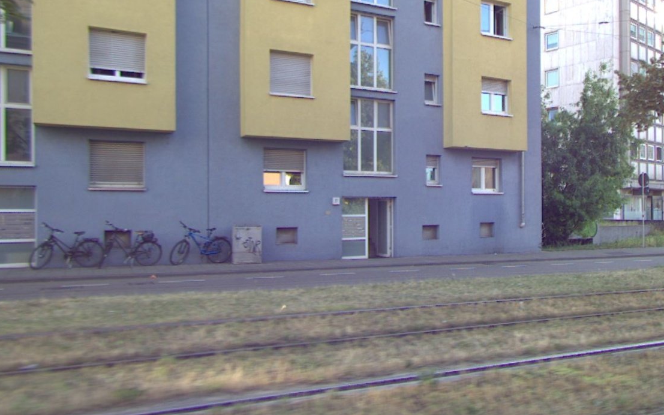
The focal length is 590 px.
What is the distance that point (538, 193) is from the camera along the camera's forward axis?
22.6m

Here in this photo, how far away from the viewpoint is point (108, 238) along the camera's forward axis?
17.2m

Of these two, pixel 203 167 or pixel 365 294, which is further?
pixel 203 167

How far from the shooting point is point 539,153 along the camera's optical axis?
2430cm

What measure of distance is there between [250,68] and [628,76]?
1051 cm

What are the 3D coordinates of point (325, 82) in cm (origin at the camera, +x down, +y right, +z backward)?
(-377, -17, -1869)

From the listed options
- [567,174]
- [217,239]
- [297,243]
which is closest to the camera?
[217,239]

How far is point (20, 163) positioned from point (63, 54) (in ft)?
9.58

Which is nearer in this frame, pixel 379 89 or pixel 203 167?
pixel 203 167

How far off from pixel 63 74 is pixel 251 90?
4728 mm

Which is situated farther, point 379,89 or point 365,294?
point 379,89

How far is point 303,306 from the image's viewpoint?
8.38m

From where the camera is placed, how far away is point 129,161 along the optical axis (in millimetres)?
17420

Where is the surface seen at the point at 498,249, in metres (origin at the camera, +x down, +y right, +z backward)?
(1.54, 6.34, -21.87)

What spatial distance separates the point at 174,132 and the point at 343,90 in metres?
5.21

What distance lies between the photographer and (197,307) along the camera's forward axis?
28.3ft

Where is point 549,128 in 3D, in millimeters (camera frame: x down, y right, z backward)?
(-3332, 9440, -24673)

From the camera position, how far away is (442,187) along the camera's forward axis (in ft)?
68.9

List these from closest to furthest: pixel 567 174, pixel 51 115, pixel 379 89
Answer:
1. pixel 51 115
2. pixel 379 89
3. pixel 567 174

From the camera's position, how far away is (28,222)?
16.7 meters

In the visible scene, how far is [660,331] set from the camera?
19.8 ft

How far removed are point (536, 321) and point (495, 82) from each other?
16.0 metres

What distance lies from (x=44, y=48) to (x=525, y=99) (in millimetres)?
16092
